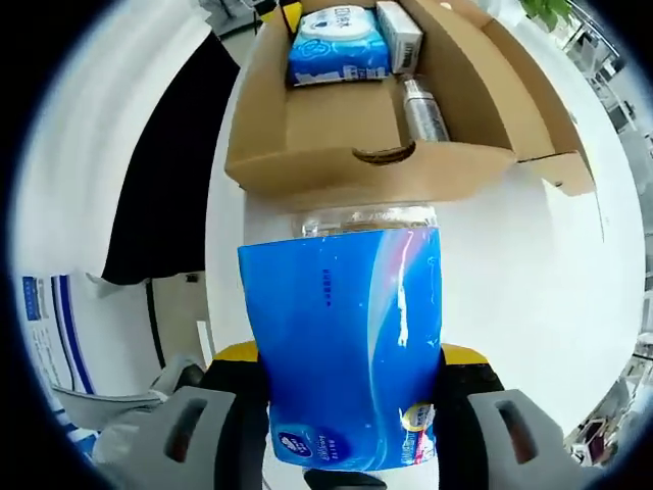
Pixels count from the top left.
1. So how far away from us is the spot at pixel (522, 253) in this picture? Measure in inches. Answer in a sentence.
Measured from the camera, the spot at pixel (522, 253) is 6.4 in away.
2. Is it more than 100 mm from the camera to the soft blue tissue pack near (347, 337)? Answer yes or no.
No
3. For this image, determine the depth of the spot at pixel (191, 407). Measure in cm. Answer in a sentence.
Measured from the camera, the spot at pixel (191, 407) is 4.5 cm away.
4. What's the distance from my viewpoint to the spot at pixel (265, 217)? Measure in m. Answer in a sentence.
The spot at pixel (265, 217) appears at a camera distance of 0.184 m.
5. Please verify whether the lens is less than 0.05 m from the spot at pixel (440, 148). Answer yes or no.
No
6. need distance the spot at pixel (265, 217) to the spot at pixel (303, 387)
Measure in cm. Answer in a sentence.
The direct distance between the spot at pixel (265, 217) and the spot at pixel (303, 387) works out to 14.8 cm.
